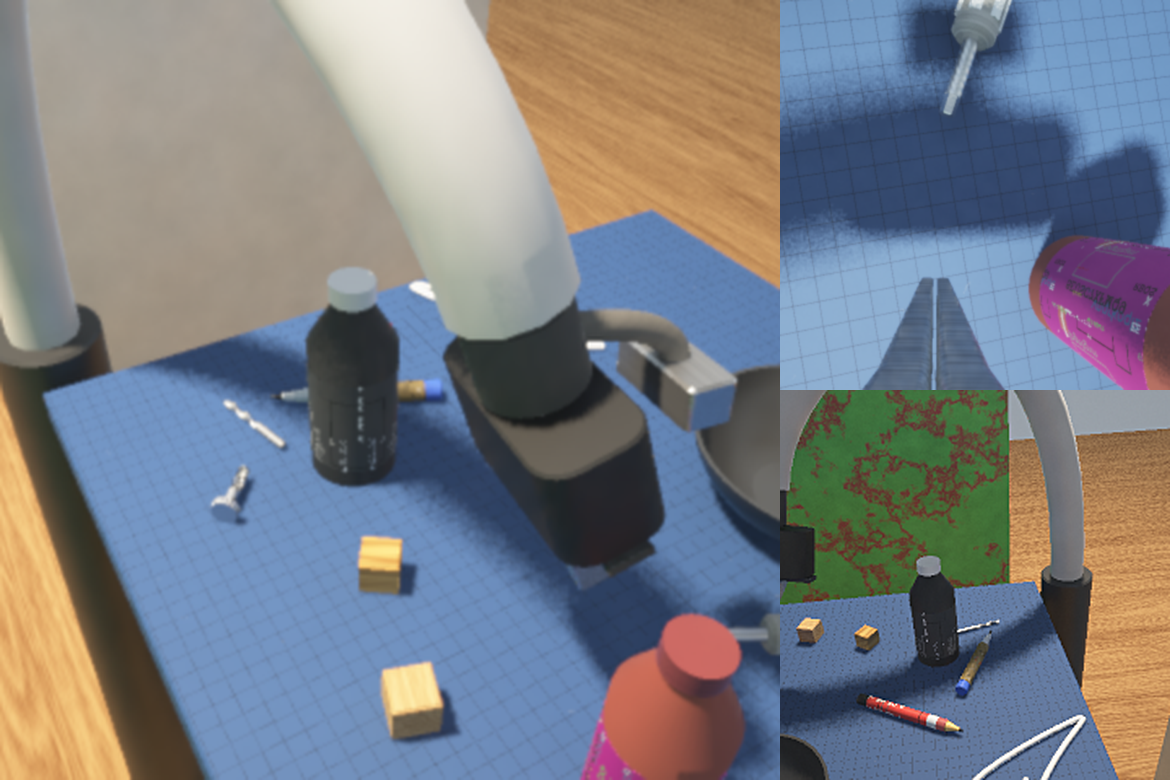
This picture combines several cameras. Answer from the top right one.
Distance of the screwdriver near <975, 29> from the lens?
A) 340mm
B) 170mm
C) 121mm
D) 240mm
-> B
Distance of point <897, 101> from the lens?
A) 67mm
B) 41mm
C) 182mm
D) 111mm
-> C
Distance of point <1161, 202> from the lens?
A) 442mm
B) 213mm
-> B
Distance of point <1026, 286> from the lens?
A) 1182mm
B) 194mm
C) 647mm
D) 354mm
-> B
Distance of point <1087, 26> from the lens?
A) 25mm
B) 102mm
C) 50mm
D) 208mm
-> D
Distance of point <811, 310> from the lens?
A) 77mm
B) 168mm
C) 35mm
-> B
